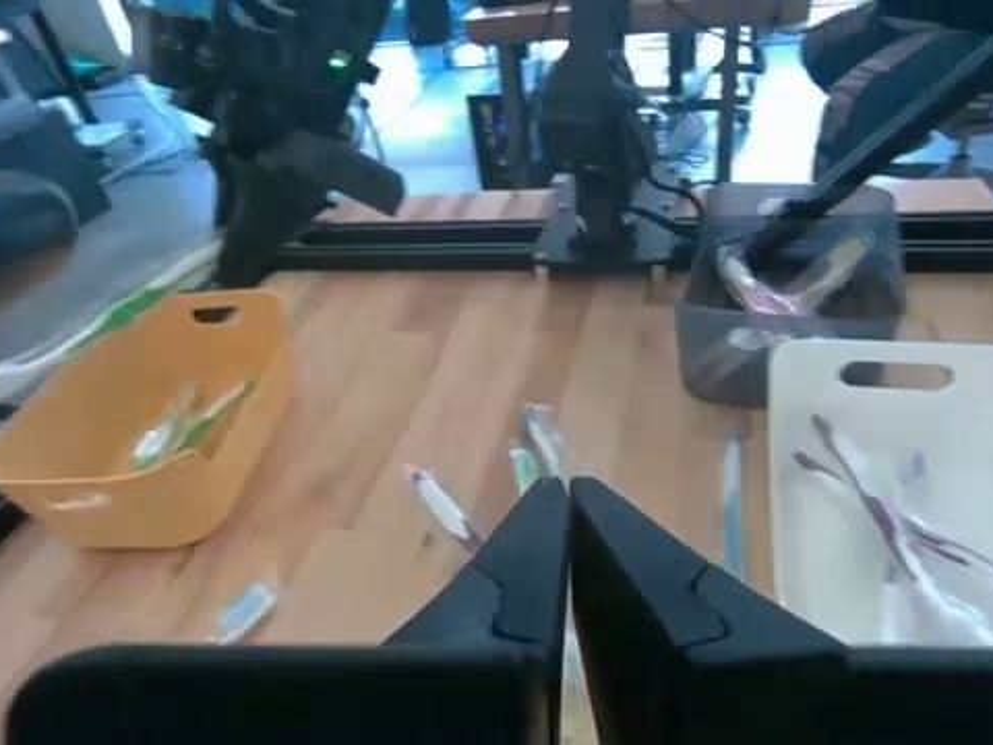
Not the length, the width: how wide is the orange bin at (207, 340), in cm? 21.3 cm
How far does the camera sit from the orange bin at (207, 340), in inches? 21.4 in
